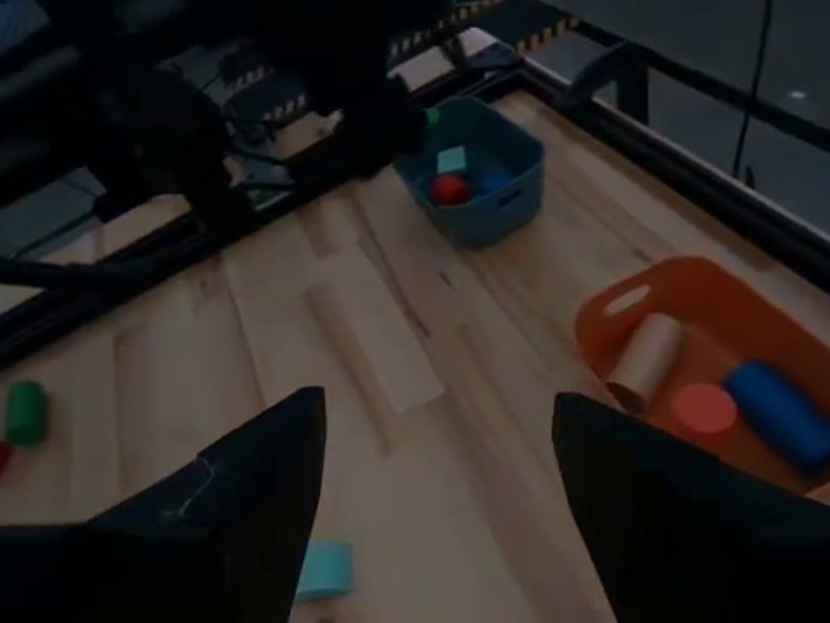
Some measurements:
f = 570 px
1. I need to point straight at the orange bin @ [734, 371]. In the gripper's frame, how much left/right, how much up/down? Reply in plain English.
Move 191 millimeters to the right and 92 millimeters down.
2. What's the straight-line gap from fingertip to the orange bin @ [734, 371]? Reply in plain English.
295 millimeters, roughly.
